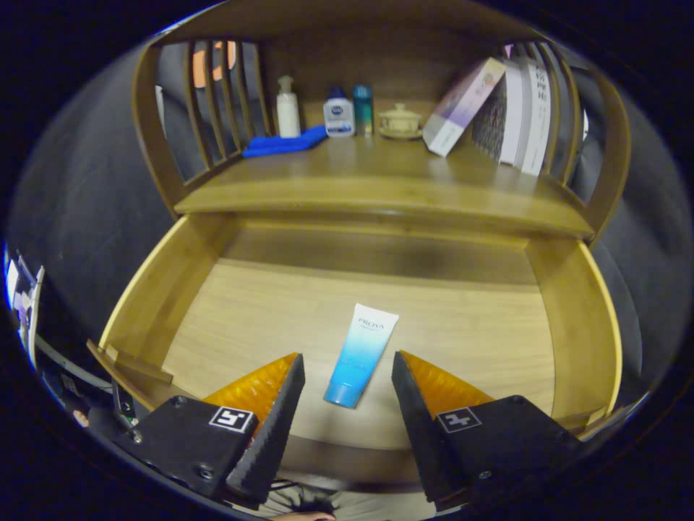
1. The countertop @ (382, 189) or the blue cloth @ (285, 142): which one is farther away from the camera?
(a) the countertop
(b) the blue cloth
b
2. camera to pixel (539, 324) longer than camera to the drawer @ (203, 289)?
(a) No
(b) Yes
a
3. When you look at this picture and think about how far things are from the camera, which would you say is nearer, the white pump bottle @ (288, 108) or pixel (261, 270)?
(a) pixel (261, 270)
(b) the white pump bottle @ (288, 108)
a
4. Tell me how far into the scene the lidded bowl @ (400, 121) sits, measured from the camera.
(a) 0.336 meters
(b) 0.217 meters
a
5. Could you estimate how far pixel (256, 100) is from the camera?
(a) 0.221 meters
(b) 0.368 meters
b
6. How long would a straight line from the lidded bowl @ (400, 121) to the drawer @ (203, 289) be?
(a) 0.922 meters
(b) 0.450 meters
b
7. Is pixel (340, 132) or pixel (293, 255) the nearer one?
(a) pixel (293, 255)
(b) pixel (340, 132)
a
8. What's the range from the camera to pixel (389, 308)?
(a) 0.239 meters
(b) 0.125 meters
(c) 0.456 meters
a
